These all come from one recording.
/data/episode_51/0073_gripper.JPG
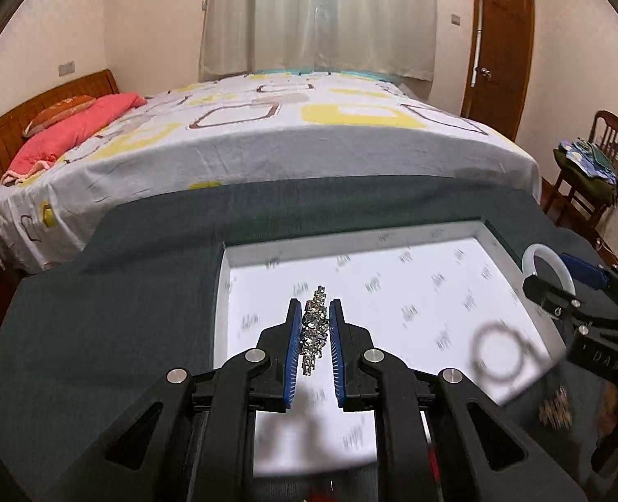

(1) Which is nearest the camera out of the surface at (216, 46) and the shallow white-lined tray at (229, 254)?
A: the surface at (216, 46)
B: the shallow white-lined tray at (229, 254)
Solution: B
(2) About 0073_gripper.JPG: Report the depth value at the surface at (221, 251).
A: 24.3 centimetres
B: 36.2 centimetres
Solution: A
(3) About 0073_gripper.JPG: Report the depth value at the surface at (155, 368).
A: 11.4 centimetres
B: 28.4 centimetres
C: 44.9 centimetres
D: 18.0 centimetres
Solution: D
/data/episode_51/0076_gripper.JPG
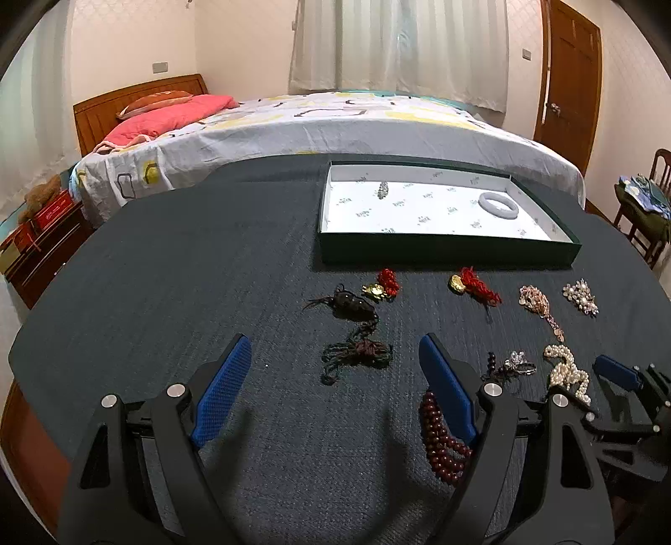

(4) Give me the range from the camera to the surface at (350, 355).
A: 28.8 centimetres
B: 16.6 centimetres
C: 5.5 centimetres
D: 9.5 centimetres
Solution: B
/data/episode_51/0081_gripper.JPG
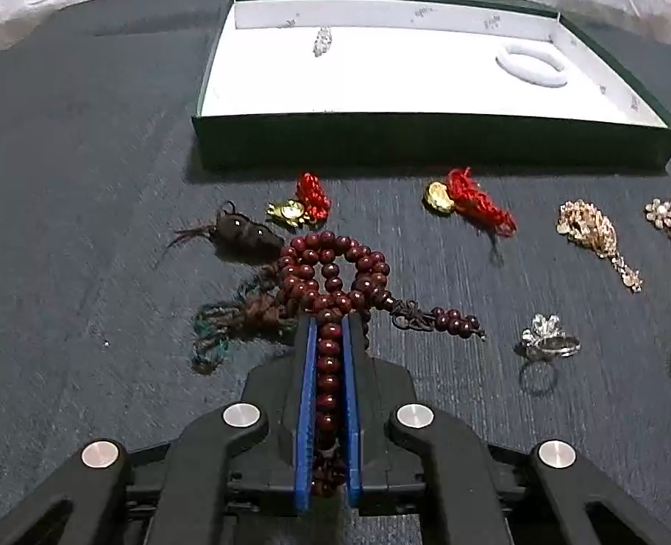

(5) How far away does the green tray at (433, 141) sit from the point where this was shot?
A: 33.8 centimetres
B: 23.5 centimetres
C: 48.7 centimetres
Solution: B
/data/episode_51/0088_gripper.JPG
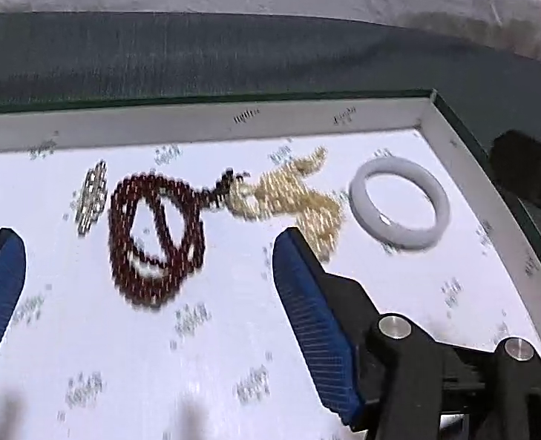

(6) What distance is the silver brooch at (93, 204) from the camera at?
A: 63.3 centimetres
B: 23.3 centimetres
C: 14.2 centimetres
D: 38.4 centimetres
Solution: B
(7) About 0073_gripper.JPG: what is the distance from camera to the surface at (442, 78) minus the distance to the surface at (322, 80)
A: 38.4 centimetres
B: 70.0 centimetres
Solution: A
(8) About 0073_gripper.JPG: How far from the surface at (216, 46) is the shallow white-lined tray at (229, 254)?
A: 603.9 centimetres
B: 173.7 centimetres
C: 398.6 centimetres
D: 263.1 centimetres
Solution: B
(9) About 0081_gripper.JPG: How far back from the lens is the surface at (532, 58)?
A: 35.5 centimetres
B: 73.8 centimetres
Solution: A
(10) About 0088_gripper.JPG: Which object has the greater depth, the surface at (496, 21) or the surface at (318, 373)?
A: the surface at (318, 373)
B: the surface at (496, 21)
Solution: B
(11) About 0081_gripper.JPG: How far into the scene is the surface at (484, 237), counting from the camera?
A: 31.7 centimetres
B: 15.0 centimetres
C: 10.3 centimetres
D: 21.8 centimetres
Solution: D
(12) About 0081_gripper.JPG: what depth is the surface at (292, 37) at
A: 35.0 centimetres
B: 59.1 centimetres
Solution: A
